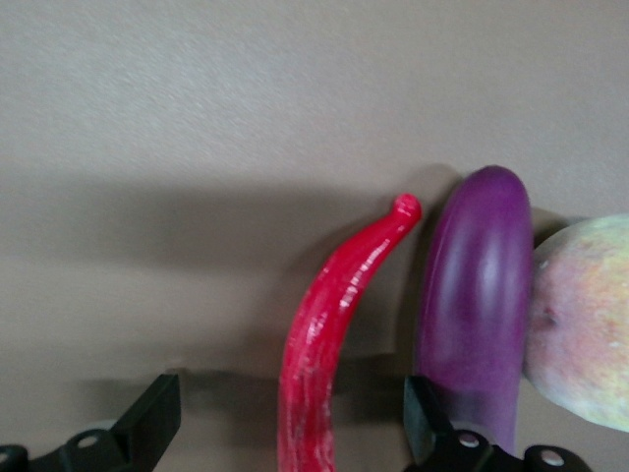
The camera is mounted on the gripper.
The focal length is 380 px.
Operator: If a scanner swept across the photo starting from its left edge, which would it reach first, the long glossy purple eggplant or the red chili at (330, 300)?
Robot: the red chili
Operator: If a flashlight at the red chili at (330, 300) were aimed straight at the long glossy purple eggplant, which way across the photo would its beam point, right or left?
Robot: right
